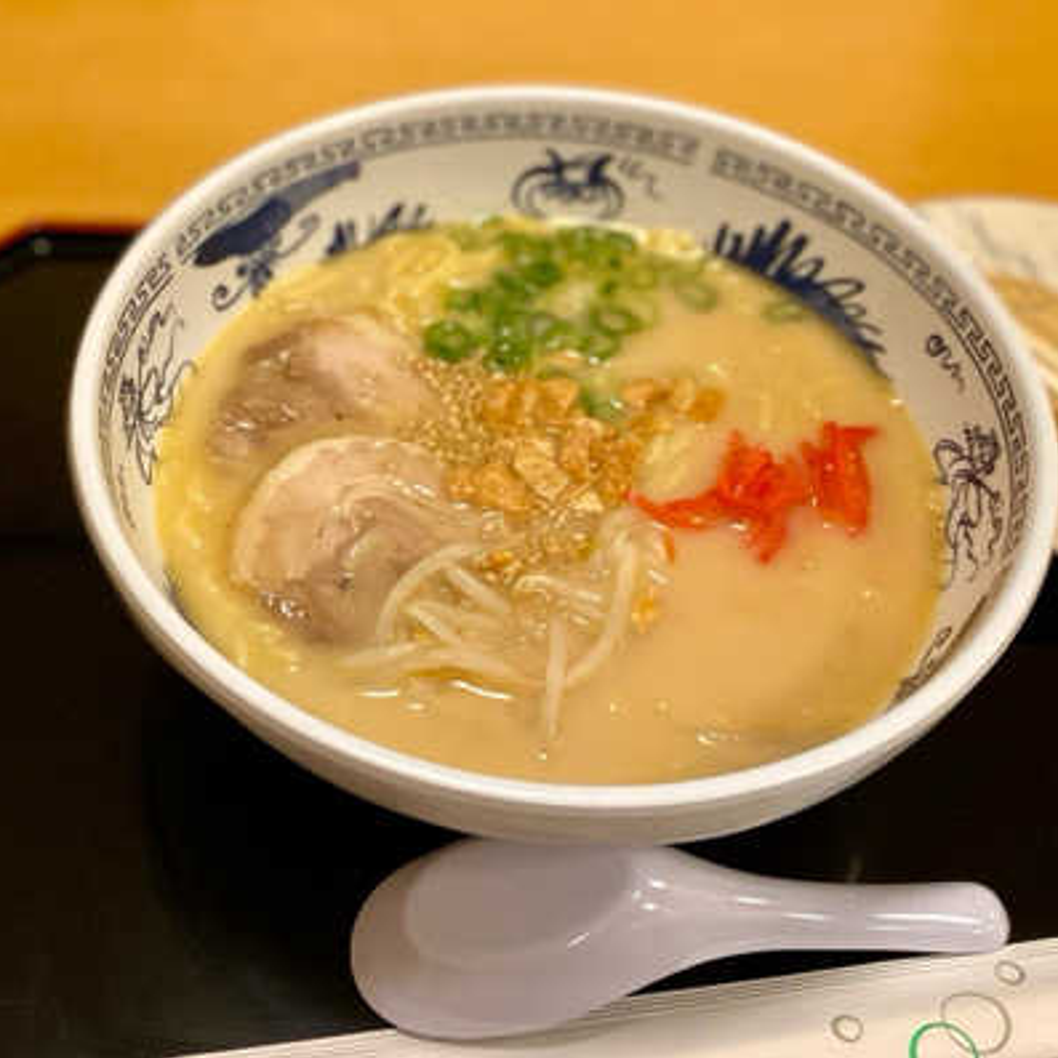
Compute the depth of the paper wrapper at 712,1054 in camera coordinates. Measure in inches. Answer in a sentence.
The paper wrapper at 712,1054 lies at roughly 15.3 inches from the camera.

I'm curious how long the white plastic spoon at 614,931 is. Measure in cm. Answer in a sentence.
The estimate for the length of the white plastic spoon at 614,931 is 13.2 centimeters.

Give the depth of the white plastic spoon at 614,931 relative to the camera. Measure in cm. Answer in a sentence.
Seen from the camera, the white plastic spoon at 614,931 lies at a depth of 39.3 centimeters.

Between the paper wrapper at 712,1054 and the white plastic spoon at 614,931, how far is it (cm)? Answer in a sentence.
From the white plastic spoon at 614,931 to the paper wrapper at 712,1054 it is 3.0 centimeters.

